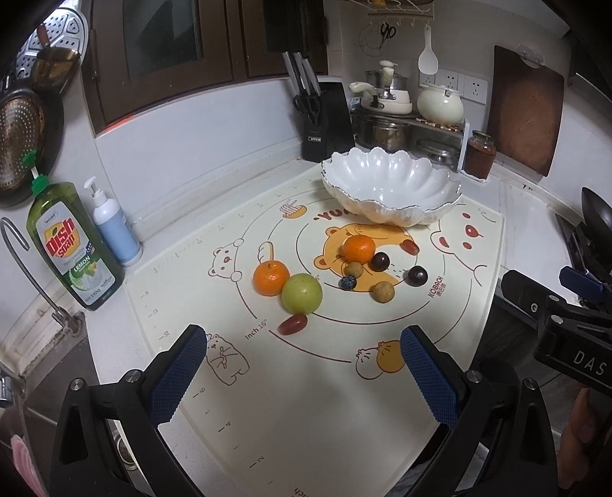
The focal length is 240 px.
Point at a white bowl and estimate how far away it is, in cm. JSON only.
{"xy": [392, 189], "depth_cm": 48.6}
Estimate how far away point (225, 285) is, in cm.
32.8
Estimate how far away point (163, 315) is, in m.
0.291
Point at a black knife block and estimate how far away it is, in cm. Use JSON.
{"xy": [332, 137], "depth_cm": 58.0}
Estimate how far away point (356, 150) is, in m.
0.510
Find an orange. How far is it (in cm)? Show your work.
Location: (271, 275)
Endpoints: (260, 294), (279, 261)
Size in the image = sqrt((279 - 260)^2 + (294 - 261)^2) = 38 px
Actual size: about 4.8 cm
Depth = focal length * actual size / size in the image = 240 * 4.8 / 38 = 30.3 cm
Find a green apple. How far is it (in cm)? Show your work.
Location: (302, 292)
Endpoints: (281, 293), (322, 293)
Size in the image = 322 - 281 = 41 px
Actual size: about 4.8 cm
Depth = focal length * actual size / size in the image = 240 * 4.8 / 41 = 28.1 cm
